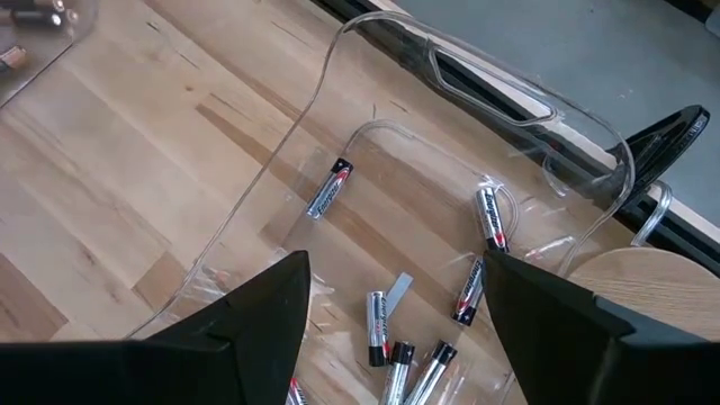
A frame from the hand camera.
**Question:** Find the depth of point (428,147). Use mm. Tell me briefly.
**Answer:** Looks like 294 millimetres.

**Question:** Tell me whether point (74,146) is closer to the camera than point (550,52).
**Answer:** yes

**Question:** Please tell me the depth of point (610,241) as seen from the camera. Use mm. Tell me briefly.
**Answer:** 272 millimetres, roughly.

